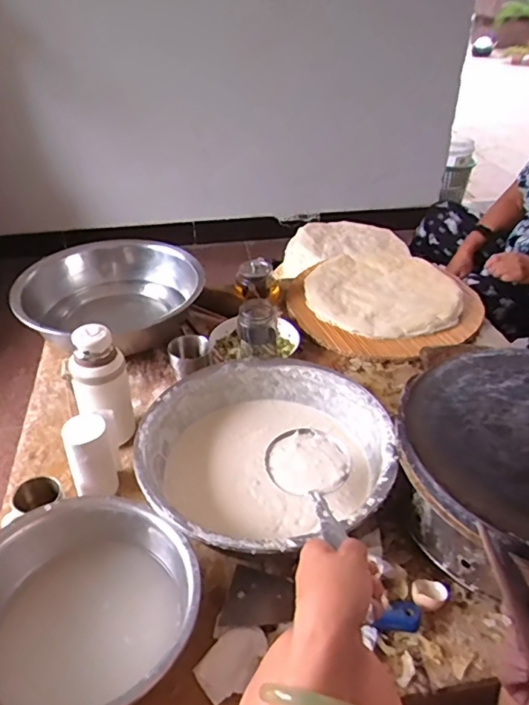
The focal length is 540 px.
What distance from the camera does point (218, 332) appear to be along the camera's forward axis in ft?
3.639

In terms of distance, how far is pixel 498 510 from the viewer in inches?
23.27

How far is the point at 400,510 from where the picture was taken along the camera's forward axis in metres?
0.729

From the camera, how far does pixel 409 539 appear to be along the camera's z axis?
0.712 meters

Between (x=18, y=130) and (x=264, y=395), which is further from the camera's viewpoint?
(x=18, y=130)

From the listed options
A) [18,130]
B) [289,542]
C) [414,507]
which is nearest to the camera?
[289,542]

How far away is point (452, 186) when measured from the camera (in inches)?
89.12

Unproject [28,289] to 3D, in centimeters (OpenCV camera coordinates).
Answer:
(-46.6, -12.4, 106.4)

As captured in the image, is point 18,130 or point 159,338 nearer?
point 159,338

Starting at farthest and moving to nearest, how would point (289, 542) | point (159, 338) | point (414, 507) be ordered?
point (159, 338), point (414, 507), point (289, 542)

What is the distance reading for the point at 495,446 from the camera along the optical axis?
2.165 ft

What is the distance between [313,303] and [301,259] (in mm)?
321

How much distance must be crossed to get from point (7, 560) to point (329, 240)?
1.140 m

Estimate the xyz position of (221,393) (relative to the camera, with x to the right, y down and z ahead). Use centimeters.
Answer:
(-7.1, 6.8, 88.5)

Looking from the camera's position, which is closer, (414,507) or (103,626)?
(103,626)

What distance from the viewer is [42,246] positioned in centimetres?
239.7

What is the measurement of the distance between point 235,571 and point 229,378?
30.2 cm

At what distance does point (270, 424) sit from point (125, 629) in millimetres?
365

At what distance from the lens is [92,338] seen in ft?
2.573

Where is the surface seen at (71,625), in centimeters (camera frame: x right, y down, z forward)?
(-22.1, 31.4, 61.8)

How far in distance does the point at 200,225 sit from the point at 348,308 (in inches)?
54.39

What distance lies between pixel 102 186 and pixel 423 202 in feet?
4.623

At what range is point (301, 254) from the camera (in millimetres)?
1457
